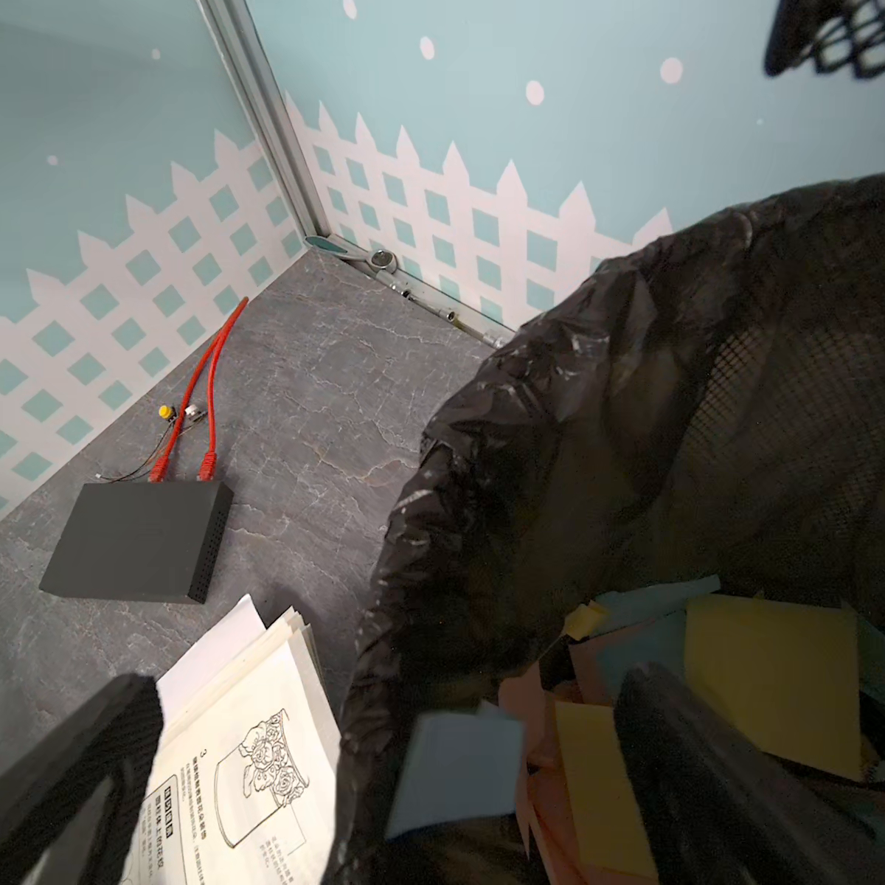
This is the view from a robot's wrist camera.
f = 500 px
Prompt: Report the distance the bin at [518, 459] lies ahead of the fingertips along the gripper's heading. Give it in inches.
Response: 1.8 in.

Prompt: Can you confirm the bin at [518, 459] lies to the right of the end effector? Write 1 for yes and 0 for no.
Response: 1

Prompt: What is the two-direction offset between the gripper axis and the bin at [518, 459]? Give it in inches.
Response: Right by 1.3 in and up by 1.0 in.

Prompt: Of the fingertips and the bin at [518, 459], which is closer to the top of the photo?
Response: The bin at [518, 459].

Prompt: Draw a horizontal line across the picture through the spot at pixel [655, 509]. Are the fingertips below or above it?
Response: Below.

